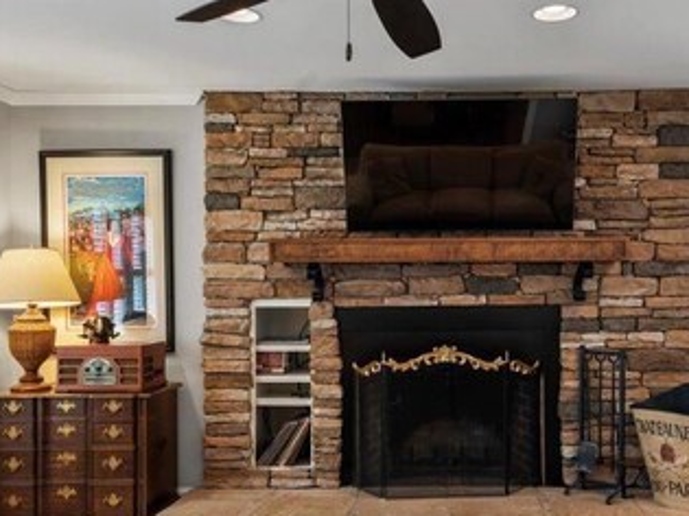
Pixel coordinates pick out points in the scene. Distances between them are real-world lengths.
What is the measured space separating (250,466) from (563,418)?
6.01ft

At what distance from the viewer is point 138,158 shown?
4.39 m

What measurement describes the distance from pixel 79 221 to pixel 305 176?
1.35 metres

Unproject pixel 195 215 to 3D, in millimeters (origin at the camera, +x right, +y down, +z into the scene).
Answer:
(-844, -241, 4346)

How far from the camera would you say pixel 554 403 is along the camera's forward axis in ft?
12.9

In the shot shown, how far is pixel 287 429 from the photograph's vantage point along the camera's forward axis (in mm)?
4223

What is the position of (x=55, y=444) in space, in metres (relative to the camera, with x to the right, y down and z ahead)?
(-1.46, 0.97, 3.87)

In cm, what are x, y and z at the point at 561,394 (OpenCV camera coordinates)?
(125, 79, 393)

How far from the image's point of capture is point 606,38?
315 cm

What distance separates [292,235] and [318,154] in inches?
19.5

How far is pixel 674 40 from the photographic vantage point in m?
3.14

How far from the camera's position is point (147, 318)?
171 inches

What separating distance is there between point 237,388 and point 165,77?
1.77 meters

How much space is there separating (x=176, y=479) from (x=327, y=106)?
2341 mm

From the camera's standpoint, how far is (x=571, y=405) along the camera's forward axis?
390 cm

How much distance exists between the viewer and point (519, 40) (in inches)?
128

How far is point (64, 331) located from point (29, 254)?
1.84ft

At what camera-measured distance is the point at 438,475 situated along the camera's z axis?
3.88 m

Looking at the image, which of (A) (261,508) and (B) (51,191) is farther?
(B) (51,191)
